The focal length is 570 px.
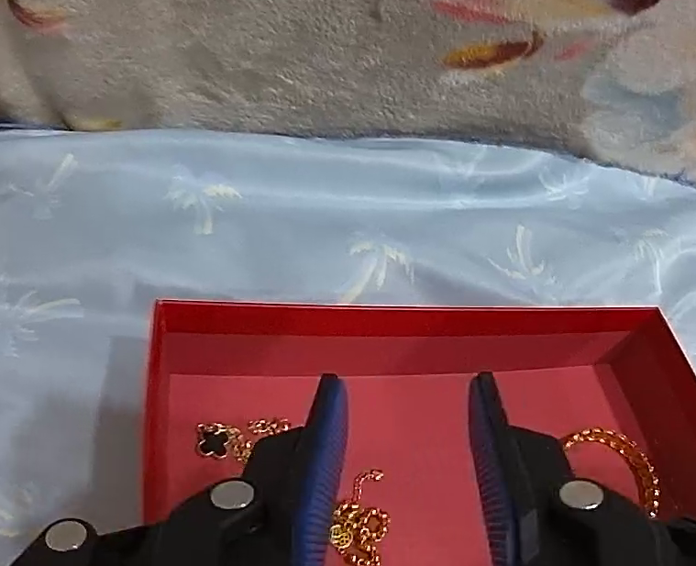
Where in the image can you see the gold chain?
(360,531)

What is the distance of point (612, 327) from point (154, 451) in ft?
0.725

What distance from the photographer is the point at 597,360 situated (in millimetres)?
286

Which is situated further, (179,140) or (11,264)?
(179,140)

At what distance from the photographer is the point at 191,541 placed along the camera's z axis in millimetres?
71

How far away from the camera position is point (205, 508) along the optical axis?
3.07 inches

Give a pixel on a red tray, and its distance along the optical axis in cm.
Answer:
[406, 316], 23.1 cm

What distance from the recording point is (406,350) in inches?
9.77

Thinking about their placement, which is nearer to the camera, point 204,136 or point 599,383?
point 599,383

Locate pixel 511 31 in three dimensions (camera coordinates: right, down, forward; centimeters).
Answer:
(8.8, -13.7, 27.7)

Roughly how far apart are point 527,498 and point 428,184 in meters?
0.262

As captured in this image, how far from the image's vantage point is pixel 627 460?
0.250 m

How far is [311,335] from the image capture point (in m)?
0.231

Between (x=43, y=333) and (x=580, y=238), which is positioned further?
(x=580, y=238)

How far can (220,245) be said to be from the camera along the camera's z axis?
275 mm

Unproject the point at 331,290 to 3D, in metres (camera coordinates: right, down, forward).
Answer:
(-0.008, 0.003, 0.268)

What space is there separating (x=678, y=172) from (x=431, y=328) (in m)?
0.274

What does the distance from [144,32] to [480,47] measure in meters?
0.185

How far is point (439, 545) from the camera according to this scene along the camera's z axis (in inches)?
8.26
